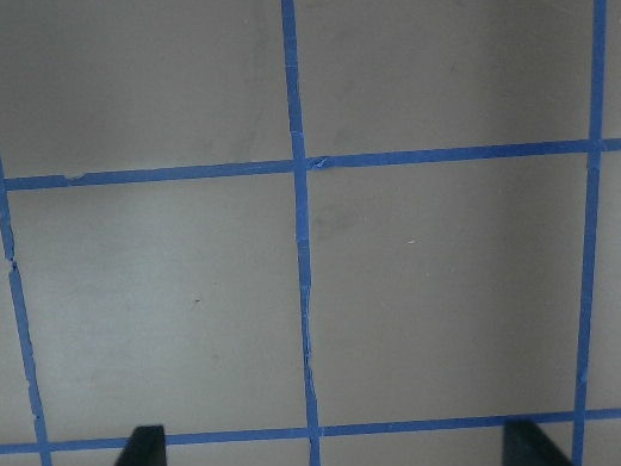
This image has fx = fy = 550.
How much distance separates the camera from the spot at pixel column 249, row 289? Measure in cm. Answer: 46.4 cm.
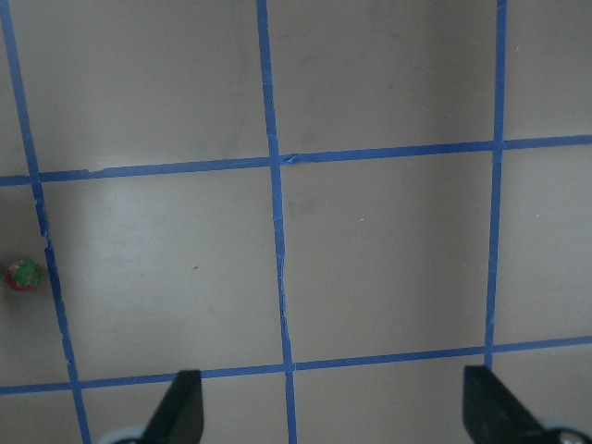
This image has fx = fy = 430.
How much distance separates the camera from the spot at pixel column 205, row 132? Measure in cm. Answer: 43.3 cm.
